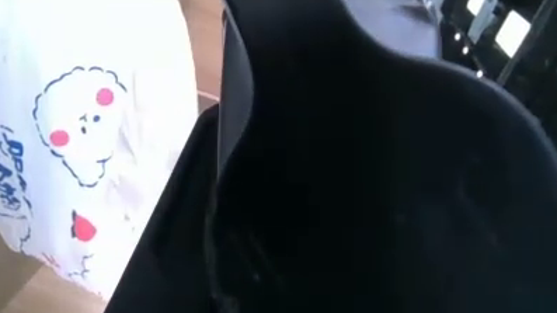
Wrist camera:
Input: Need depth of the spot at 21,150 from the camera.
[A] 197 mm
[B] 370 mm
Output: B
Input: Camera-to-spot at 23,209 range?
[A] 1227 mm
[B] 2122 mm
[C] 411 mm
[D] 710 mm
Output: C
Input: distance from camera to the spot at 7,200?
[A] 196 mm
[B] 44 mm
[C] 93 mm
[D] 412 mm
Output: D
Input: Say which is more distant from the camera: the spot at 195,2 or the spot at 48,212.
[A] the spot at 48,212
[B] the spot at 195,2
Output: B
